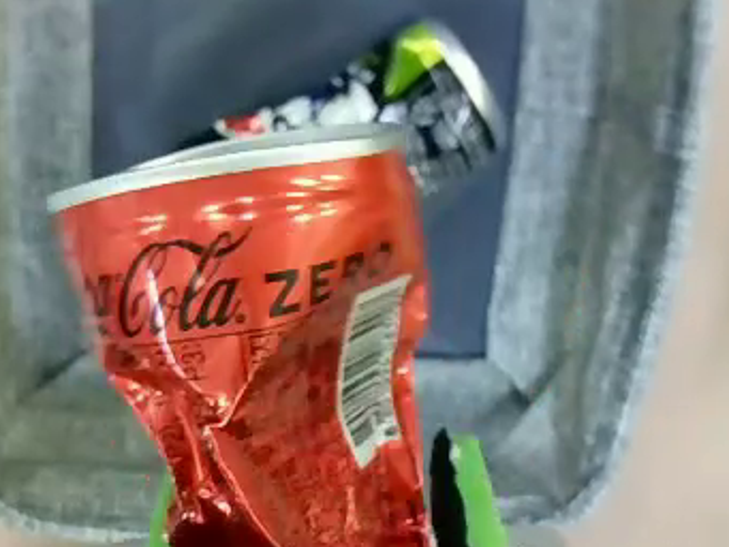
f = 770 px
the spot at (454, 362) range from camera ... 31.0 cm
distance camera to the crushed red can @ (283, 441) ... 9.9 cm
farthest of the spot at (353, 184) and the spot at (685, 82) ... the spot at (685, 82)
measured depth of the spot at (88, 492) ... 24.7 cm
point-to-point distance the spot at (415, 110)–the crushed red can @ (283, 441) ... 16.5 cm
